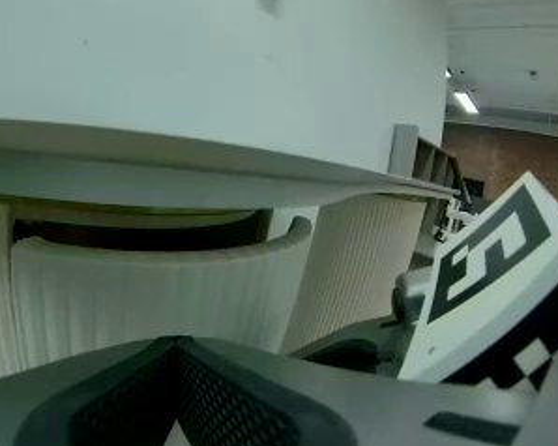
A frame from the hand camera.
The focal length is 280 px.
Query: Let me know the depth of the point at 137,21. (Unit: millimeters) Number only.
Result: 528
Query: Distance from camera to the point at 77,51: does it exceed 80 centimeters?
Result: no
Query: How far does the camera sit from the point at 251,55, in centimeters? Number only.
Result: 79.3
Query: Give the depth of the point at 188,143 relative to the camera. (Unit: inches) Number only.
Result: 2.9
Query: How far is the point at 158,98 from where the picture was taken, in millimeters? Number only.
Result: 625
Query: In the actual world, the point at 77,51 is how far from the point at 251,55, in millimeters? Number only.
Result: 514
